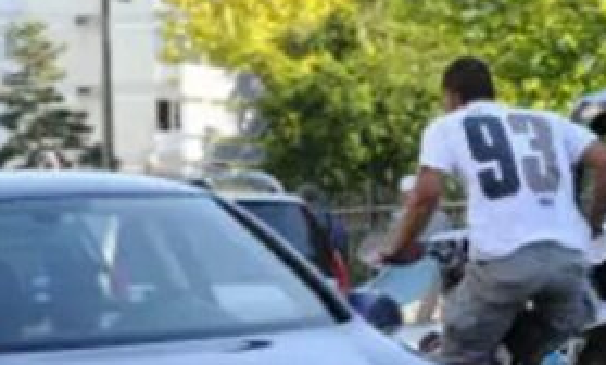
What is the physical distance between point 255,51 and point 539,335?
58.5 m

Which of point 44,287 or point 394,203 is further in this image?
point 394,203

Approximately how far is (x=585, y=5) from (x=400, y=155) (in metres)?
5.65

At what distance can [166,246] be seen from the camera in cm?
770

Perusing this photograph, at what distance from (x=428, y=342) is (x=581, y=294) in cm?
338

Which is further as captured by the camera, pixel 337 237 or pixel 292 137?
pixel 292 137

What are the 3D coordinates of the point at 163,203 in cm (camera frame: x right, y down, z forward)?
(-42, 6, 792)

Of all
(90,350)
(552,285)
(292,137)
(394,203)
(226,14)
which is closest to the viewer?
(90,350)

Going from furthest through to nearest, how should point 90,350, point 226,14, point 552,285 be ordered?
point 226,14
point 552,285
point 90,350

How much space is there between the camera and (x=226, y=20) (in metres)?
70.5

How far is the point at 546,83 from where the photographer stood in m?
54.1

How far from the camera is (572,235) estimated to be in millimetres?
9511

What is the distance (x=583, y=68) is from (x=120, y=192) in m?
46.3

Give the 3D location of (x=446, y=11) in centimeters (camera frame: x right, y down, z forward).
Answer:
(290, -345, 5379)

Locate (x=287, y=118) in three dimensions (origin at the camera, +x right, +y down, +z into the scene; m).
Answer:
(-0.32, -1.35, 55.82)

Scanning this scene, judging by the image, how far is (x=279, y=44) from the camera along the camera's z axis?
6868cm

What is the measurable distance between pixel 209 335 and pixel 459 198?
1796 cm

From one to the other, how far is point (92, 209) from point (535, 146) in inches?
93.2

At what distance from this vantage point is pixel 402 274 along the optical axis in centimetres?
1720

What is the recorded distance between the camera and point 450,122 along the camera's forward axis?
959 cm

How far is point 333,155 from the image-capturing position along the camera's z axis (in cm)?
5496

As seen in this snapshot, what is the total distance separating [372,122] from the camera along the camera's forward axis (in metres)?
56.1

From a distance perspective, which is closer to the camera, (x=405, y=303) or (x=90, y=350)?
(x=90, y=350)
